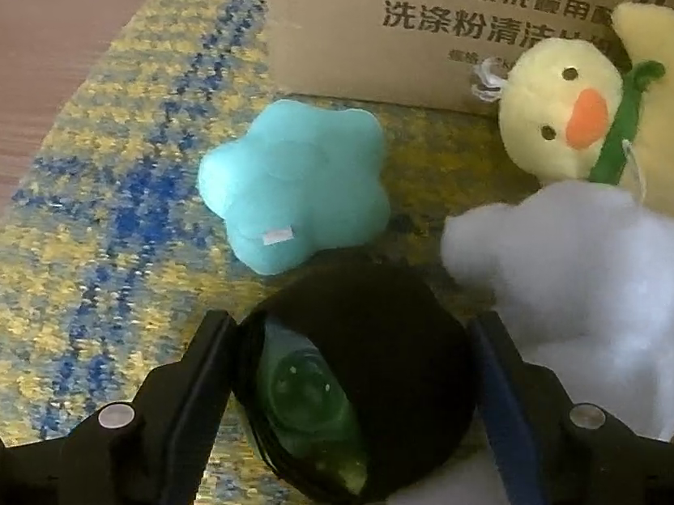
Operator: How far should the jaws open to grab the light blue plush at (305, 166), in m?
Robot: About 0.072 m.
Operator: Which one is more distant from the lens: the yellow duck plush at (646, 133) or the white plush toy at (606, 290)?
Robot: The yellow duck plush.
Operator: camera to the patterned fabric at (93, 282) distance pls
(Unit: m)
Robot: About 0.179 m.
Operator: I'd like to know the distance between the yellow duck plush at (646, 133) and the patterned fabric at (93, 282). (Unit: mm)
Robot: About 222 mm.
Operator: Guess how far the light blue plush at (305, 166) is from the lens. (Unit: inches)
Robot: About 7.4 in.
